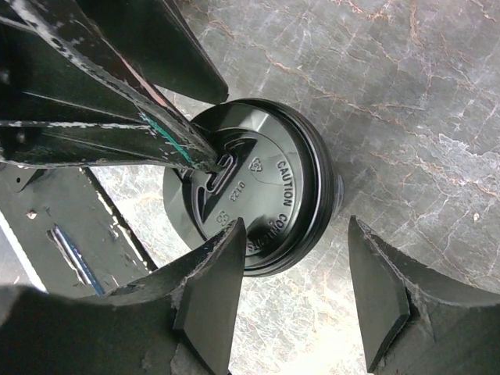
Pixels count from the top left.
### What's the remaining forward stroke to the lid at (275,196)?
0.5 inches

### teleop check: sideways distance from claw to the lid at (275,196)?
left 0.4 inches

